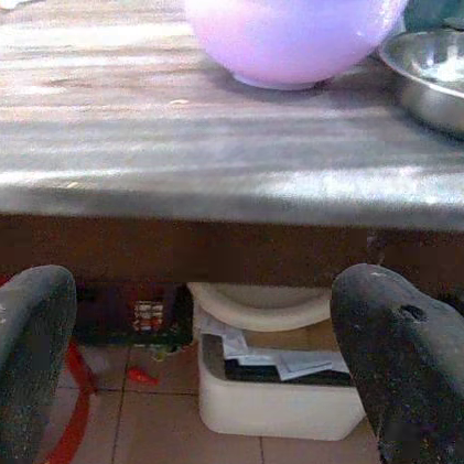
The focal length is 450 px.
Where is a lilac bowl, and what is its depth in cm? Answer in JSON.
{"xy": [294, 39], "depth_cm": 24.4}
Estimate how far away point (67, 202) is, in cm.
21.3
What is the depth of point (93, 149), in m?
0.23
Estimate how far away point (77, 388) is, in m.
0.85
